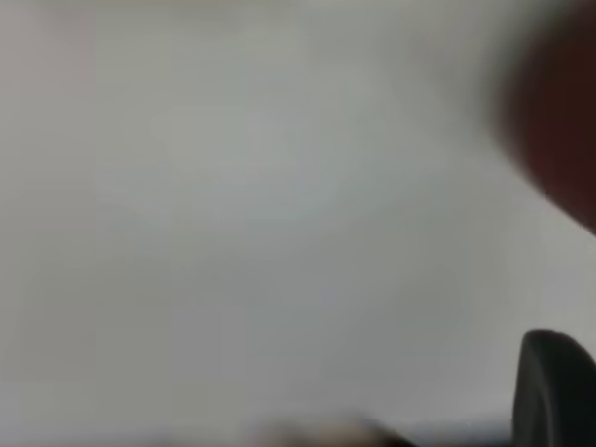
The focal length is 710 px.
1. Given 14 centimetres, is the spot at pixel (224, 166) nearer the camera than that? Answer yes or no.
No.
2. Give me the range from the camera to the spot at pixel (365, 169). Give it in cm. Roughly is fine. Say it as you would aloud.
Twenty-nine centimetres.
3. Depth-wise, how much farther is the spot at pixel (446, 265) than the spot at pixel (98, 48) (cm)? Roughly is fine. Say it as you would aloud.
Fifteen centimetres.
